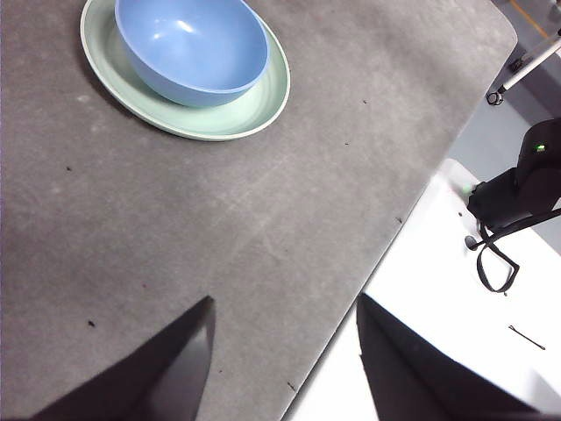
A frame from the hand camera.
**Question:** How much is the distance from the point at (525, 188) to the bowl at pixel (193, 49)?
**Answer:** Close to 0.376 meters.

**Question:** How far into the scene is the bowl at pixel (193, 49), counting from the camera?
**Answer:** About 0.409 meters.

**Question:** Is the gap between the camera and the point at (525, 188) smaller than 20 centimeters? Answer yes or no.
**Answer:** no

